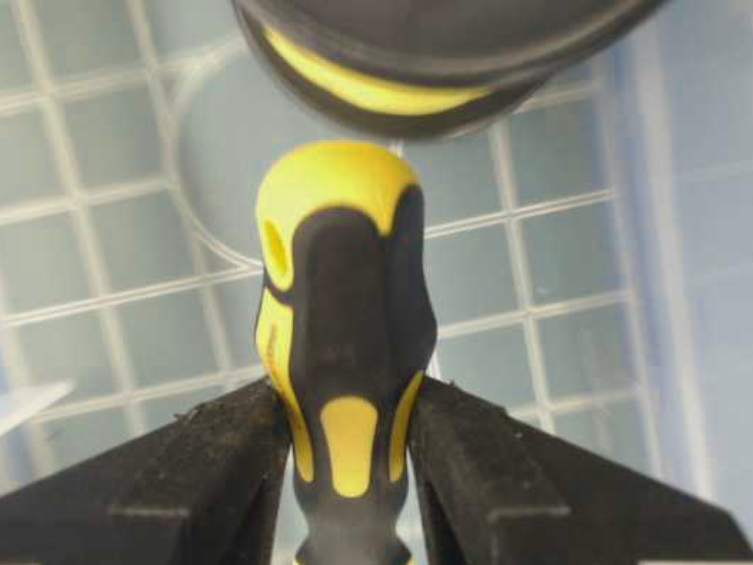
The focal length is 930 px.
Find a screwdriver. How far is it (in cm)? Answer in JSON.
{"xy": [349, 243], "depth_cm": 11.1}
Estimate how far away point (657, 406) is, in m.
0.236
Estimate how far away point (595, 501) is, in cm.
9.3
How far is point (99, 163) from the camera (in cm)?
22.2
